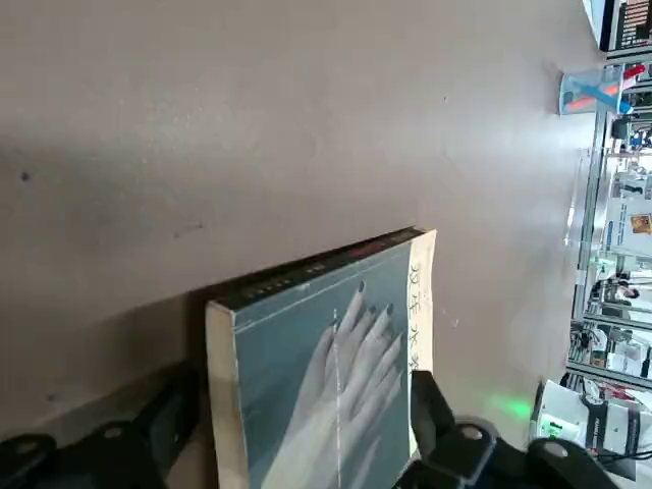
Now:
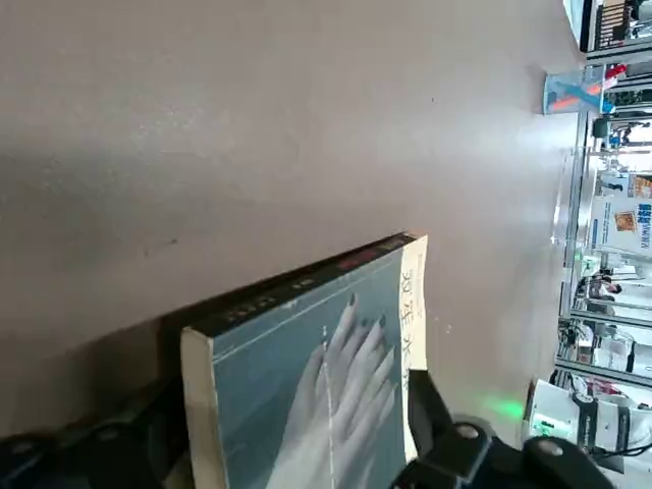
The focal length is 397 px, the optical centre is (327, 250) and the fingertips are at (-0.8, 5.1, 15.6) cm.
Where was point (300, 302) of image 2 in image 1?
[313, 284]
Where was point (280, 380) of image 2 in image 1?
[293, 355]
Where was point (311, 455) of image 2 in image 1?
[319, 430]
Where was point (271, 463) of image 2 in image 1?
[283, 431]
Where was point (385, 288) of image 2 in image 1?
[394, 278]
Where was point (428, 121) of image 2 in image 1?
[440, 120]
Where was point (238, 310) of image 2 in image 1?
[257, 288]
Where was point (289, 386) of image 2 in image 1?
[301, 362]
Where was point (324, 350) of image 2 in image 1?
[334, 332]
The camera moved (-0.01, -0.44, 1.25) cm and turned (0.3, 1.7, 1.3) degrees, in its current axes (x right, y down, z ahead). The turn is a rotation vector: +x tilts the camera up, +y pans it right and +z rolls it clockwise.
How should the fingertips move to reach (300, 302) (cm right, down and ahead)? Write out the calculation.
In image 1: (313, 284)
Lens distortion: small
Corrected for the turn = (313, 284) rotated by (-0.3, -1.7, -1.3) degrees = (302, 287)
Parallax in y = 287 − 302 = -15 px
Pixels from centre = 287 − 250 = 37 px
Depth = (focal length × move down − pixels from centre × move ahead) / parallax = (397 × (-0.44) − 37 × 1.25) / (-15) = (-174.68 − 46.25) / (-15) = -220.93 / (-15) = 14.7 cm
Right of the camera = (x − centre x) × depth / focal length = (300 − 327) × 14.7 / 397 = -1.0 cm
Down from the camera = (y − centre y) × depth / focal length = (302 − 250) × 14.7 / 397 = 1.9 cm
From the fingertips = (right, down, depth) − fingertips = (-1.0, 1.9, 14.7) − (-0.8, 5.1, 15.6) = (-0.2, -3.2, -0.9) cm
Between the fingers? no
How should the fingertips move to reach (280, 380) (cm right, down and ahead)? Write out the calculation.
In image 1: (293, 355)
Lens distortion: small
Corrected for the turn = (293, 355) rotated by (-0.3, -1.7, -1.3) degrees = (283, 358)
Parallax in y = 358 − 380 = -22 px
Pixels from centre = 358 − 250 = 108 px
Depth = (focal length × move down − pixels from centre × move ahead) / parallax = (397 × (-0.44) − 108 × 1.25) / (-22) = (-174.68 − 135) / (-22) = -309.68 / (-22) = 14.1 cm
Right of the camera = (x − centre x) × depth / focal length = (280 − 327) × 14.1 / 397 = -1.7 cm
Down from the camera = (y − centre y) × depth / focal length = (380 − 250) × 14.1 / 397 = 4.6 cm
From the fingertips = (right, down, depth) − fingertips = (-1.7, 4.6, 14.1) − (-0.8, 5.1, 15.6) = (-0.9, -0.5, -1.5) cm
Between the fingers? yes
